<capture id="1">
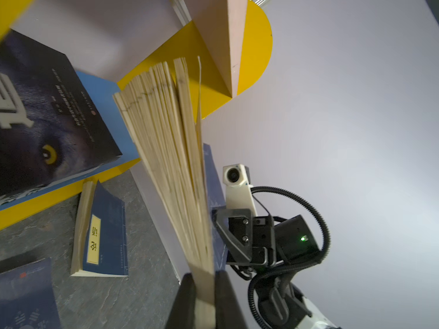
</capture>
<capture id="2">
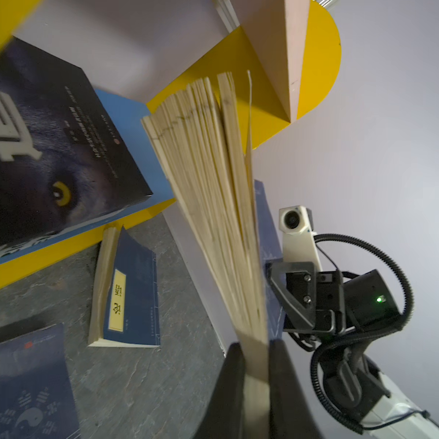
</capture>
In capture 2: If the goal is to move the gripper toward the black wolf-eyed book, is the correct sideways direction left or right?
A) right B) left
B) left
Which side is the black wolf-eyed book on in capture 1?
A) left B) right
A) left
